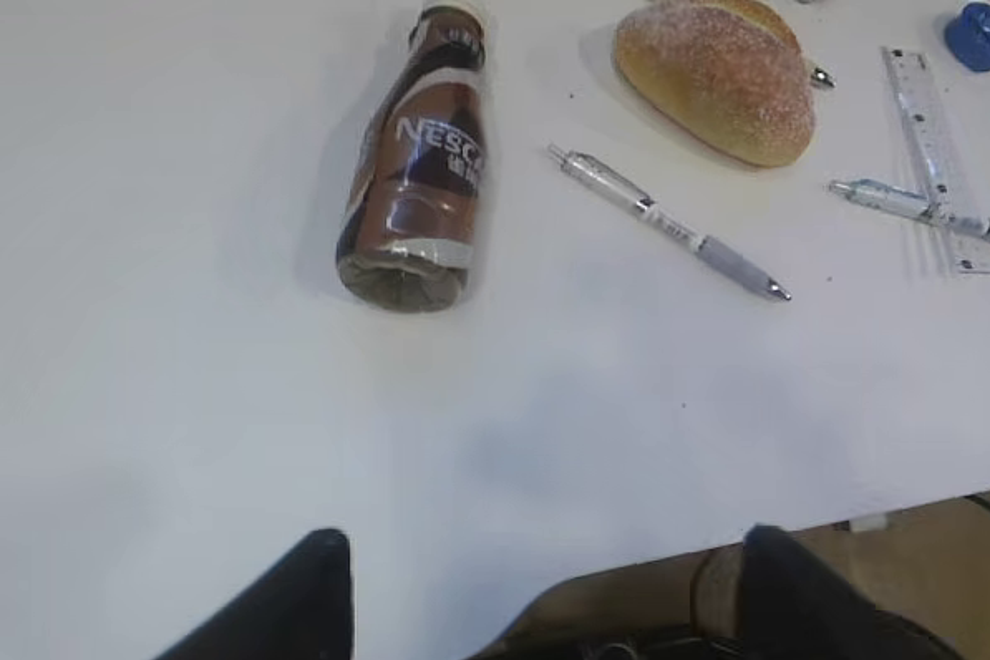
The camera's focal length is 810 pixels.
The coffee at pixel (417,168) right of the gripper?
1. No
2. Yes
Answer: 1
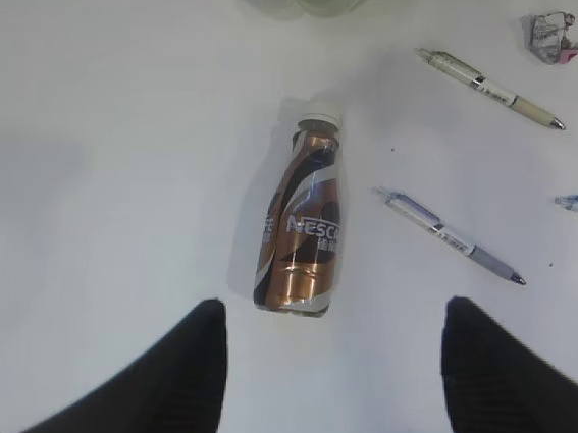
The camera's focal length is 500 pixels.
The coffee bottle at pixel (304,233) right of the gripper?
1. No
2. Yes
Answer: 1
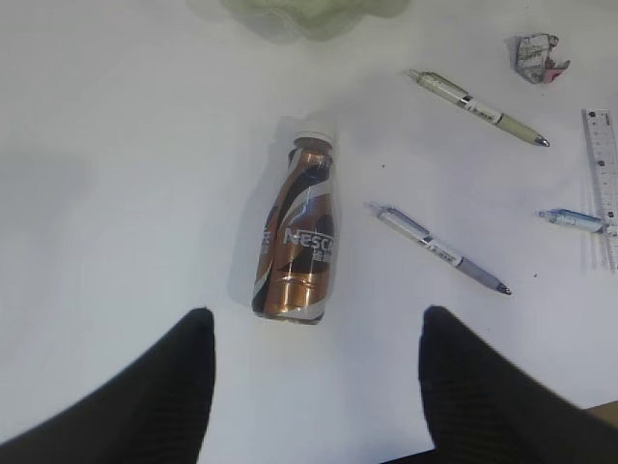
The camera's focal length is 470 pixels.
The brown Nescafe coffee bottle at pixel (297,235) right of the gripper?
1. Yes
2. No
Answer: 2
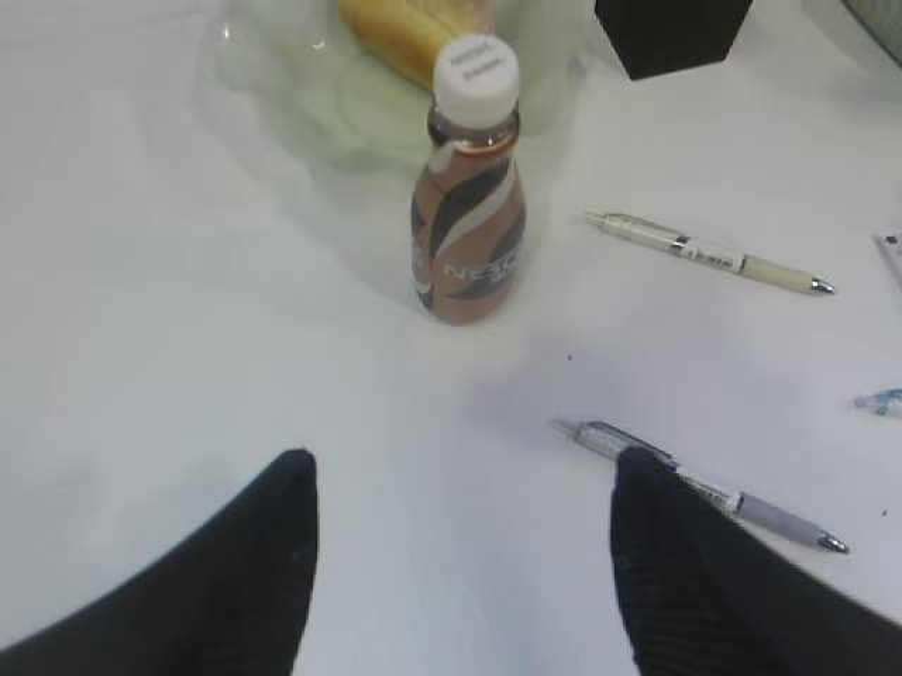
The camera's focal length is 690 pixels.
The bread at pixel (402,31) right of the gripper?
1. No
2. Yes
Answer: 1
